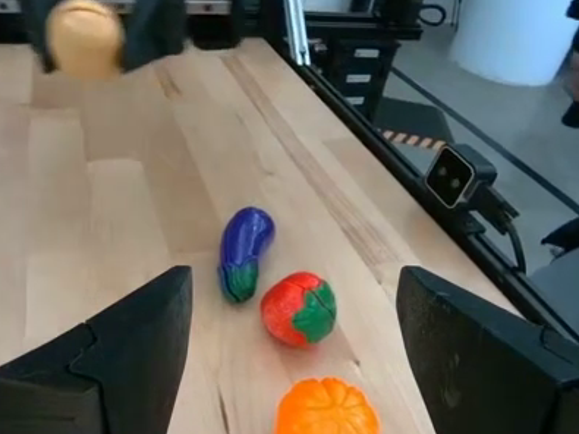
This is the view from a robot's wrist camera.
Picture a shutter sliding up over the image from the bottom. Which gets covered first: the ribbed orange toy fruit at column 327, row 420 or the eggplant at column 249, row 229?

The ribbed orange toy fruit

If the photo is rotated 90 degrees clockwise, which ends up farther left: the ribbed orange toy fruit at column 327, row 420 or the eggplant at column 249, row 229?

The ribbed orange toy fruit

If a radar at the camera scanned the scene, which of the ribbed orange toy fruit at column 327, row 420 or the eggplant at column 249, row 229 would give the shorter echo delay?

The ribbed orange toy fruit

